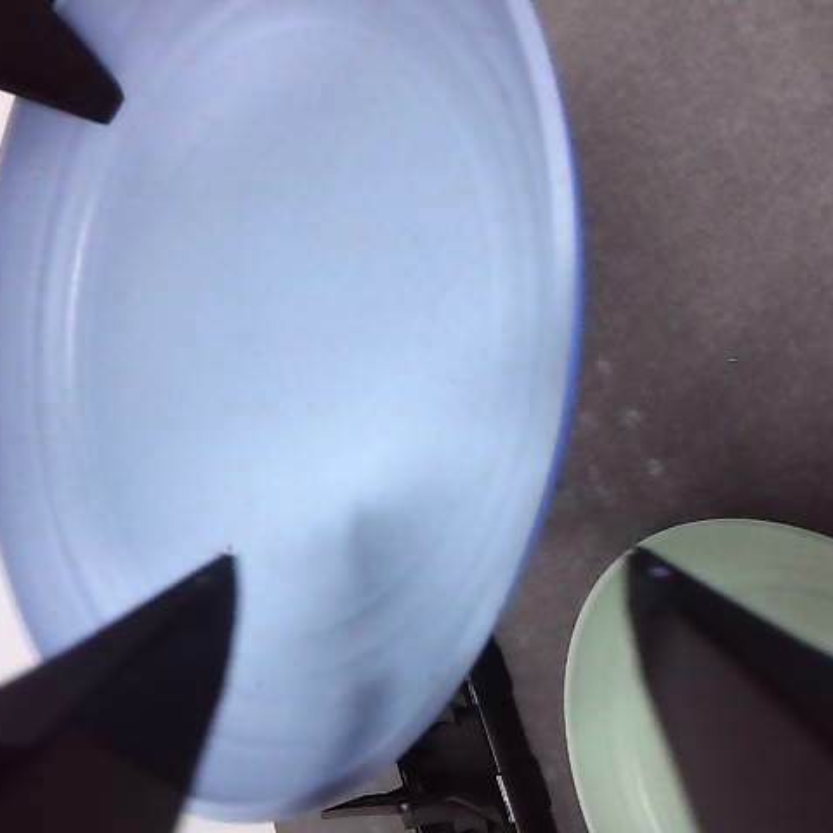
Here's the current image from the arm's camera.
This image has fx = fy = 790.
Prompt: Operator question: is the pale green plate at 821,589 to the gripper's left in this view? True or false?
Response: false

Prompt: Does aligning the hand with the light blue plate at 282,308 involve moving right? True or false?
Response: false

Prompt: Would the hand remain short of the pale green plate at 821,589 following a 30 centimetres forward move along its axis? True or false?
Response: false

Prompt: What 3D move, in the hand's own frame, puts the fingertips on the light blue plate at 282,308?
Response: 3.3 centimetres to the left / 3.4 centimetres up / 5.6 centimetres forward

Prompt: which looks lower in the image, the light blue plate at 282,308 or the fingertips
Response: the fingertips

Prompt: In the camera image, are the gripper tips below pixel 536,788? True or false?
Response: false

